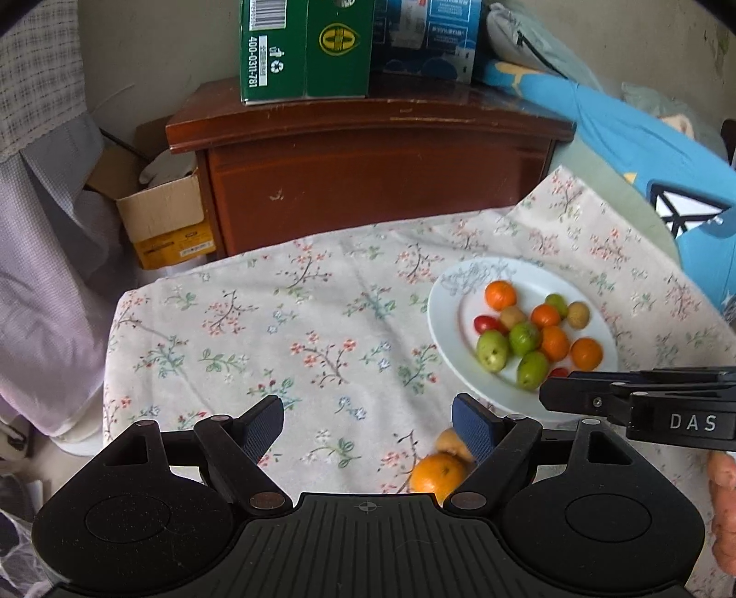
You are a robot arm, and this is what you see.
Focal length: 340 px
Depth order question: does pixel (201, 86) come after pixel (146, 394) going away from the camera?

yes

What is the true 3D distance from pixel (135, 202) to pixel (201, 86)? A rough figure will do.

25 centimeters

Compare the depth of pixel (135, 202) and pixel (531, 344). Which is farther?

pixel (135, 202)

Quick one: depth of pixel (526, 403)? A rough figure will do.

24 centimeters

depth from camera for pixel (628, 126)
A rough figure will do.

28 centimeters

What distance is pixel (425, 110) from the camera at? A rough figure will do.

29 centimeters

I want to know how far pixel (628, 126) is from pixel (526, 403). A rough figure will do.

36 centimeters

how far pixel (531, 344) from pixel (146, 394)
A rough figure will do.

33 centimeters

